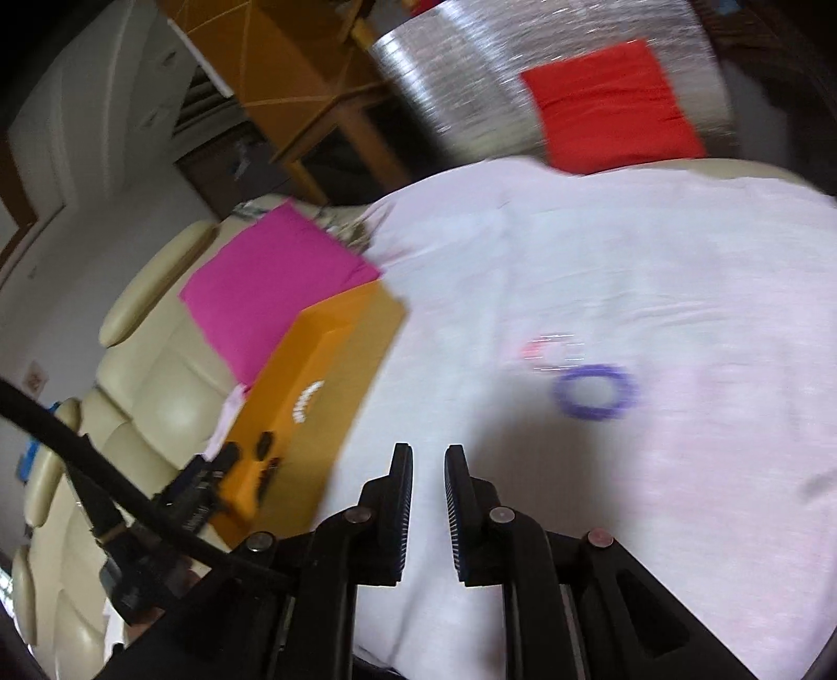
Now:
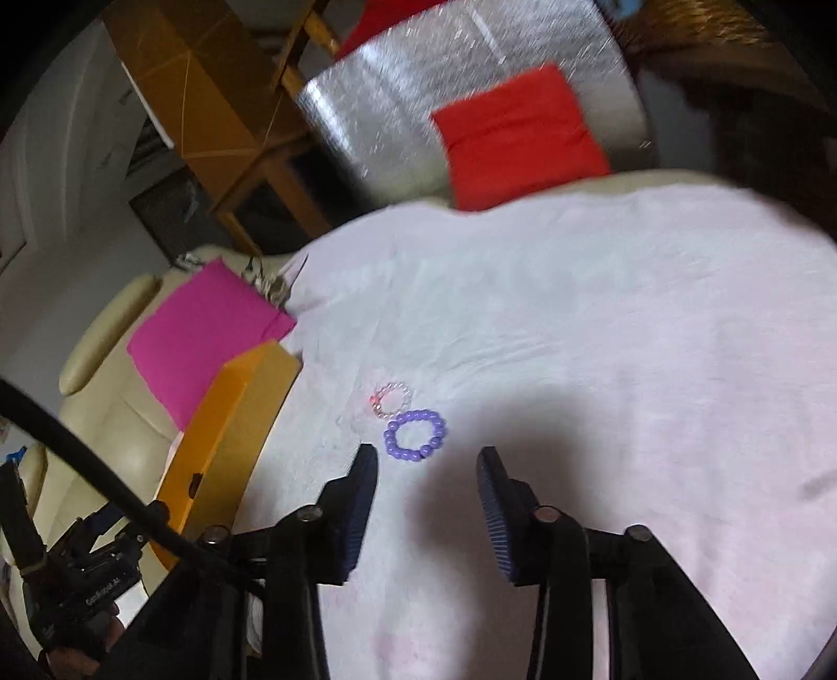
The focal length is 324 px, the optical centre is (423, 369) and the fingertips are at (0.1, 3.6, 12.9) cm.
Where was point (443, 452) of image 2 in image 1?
[635, 412]
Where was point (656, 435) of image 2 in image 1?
[817, 407]
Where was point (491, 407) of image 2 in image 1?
[680, 366]
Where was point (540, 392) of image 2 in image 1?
[728, 355]
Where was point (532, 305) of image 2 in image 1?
[687, 270]
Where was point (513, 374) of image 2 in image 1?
[694, 335]
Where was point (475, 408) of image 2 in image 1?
[663, 366]
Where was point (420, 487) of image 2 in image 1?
[608, 451]
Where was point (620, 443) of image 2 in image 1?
[796, 411]
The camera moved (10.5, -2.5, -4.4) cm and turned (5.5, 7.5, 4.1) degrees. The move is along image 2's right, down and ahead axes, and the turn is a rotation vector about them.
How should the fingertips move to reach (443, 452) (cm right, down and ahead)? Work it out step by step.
In image 1: (635, 412)
Lens distortion: too large to triangulate
Depth: about 24.0 cm
Right of the camera: about 1.5 cm
Down from the camera: about 6.3 cm
From the fingertips = (right, down, depth) - fingertips = (1.5, 6.3, 24.0) - (0.1, 3.6, 12.9) = (1.4, 2.7, 11.1) cm
Would closing now pinch that exact spot? no
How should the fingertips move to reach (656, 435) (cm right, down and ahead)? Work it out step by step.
In image 1: (817, 407)
Lens distortion: too large to triangulate
Depth: about 16.1 cm
Right of the camera: about 14.6 cm
Down from the camera: about 4.2 cm
From the fingertips = (right, down, depth) - fingertips = (14.6, 4.2, 16.1) - (0.1, 3.6, 12.9) = (14.5, 0.6, 3.2) cm
Would closing now pinch that exact spot? no
